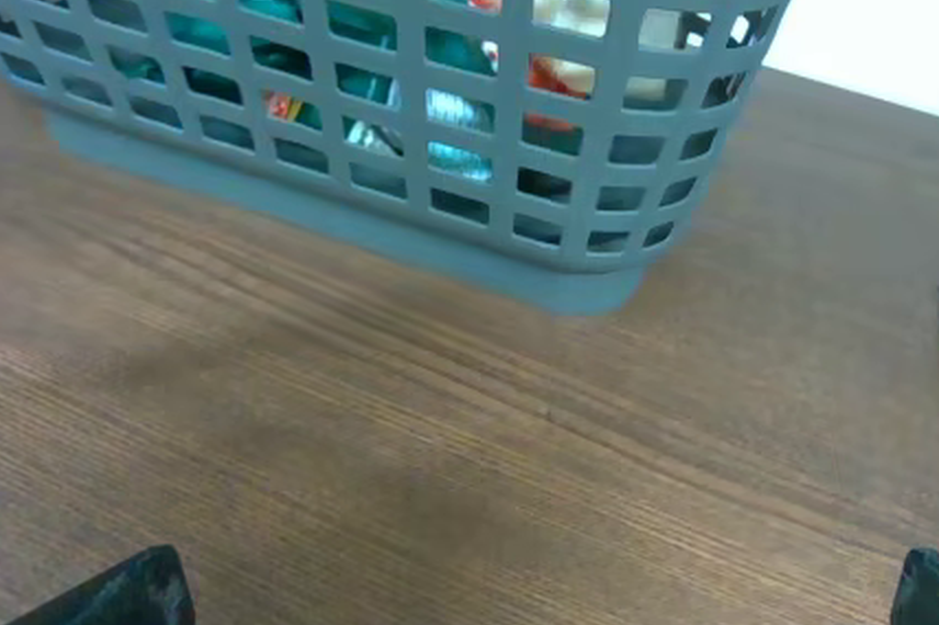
- how far left or right do the fingers have to go to be in line with the basket at (95, 5)
- Left by 18.4 cm
- In the tool frame, what's the up-or-down component of the offset to the basket at (95, 5) from the tool axis?
- Up by 6.9 cm
- What forward distance along the approach axis separates the fingertips from the basket at (95, 5)?
- 24.0 cm
